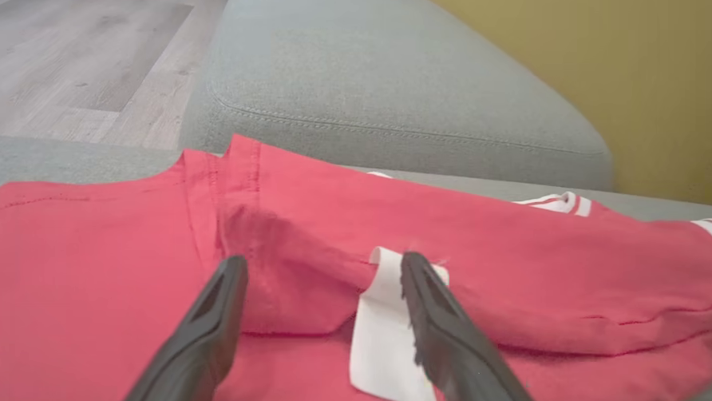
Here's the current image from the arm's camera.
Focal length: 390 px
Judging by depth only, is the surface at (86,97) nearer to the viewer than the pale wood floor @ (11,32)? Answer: yes
